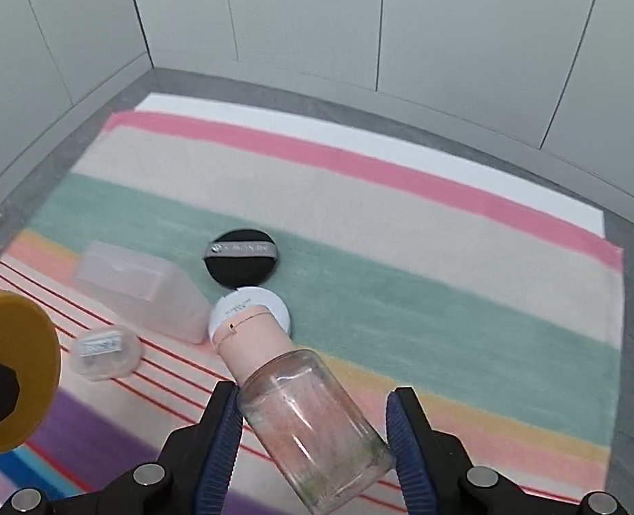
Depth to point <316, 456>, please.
10.1 cm
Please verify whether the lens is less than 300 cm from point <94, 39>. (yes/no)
yes
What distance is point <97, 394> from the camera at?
26.5 cm
